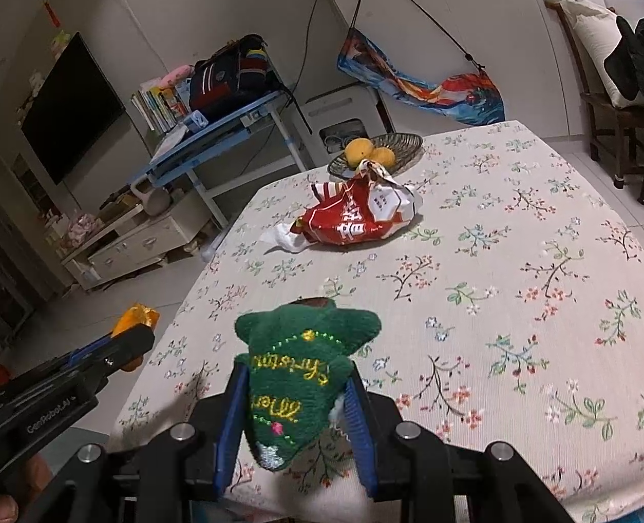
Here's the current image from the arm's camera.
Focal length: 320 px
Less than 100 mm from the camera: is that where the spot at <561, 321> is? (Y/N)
N

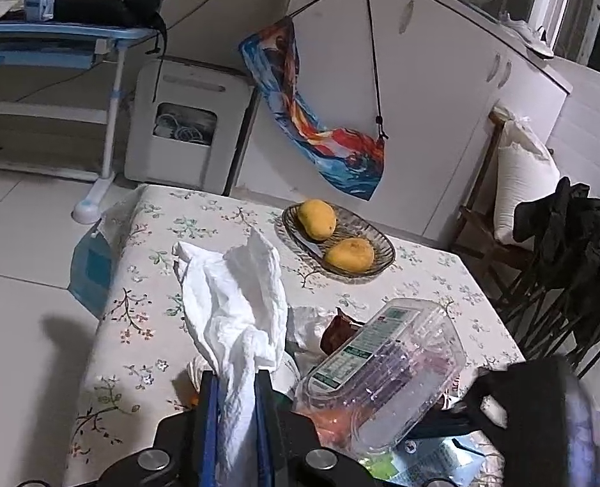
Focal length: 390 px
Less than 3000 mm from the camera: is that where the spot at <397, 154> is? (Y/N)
Y

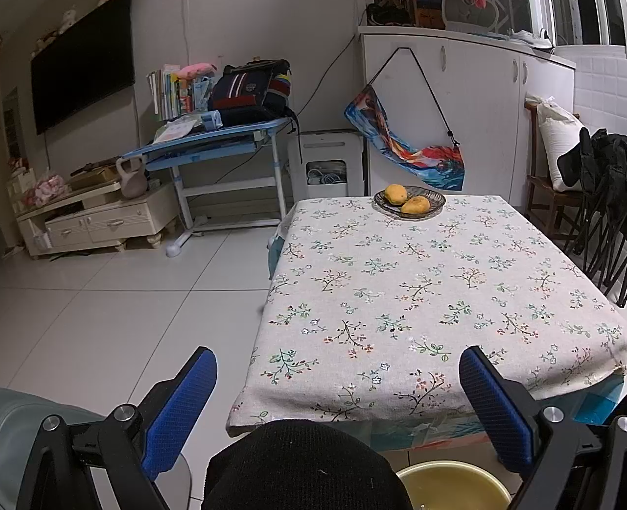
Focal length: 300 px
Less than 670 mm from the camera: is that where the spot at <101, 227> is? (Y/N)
N

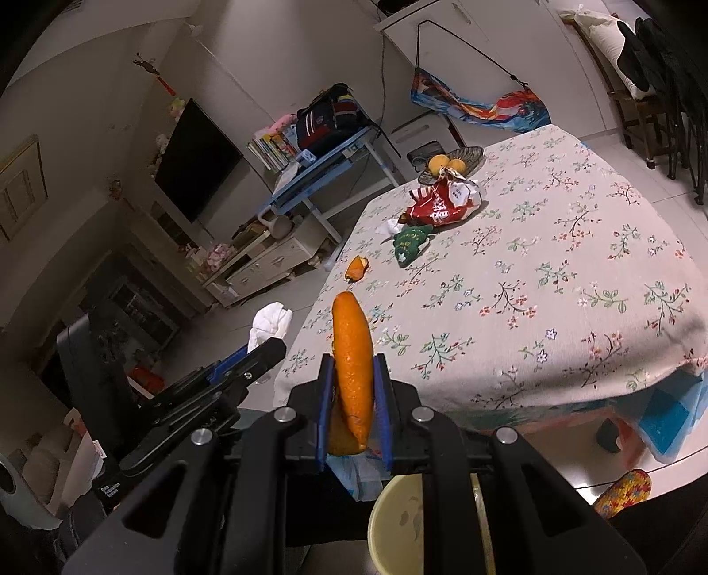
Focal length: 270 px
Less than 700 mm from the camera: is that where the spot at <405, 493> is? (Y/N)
Y

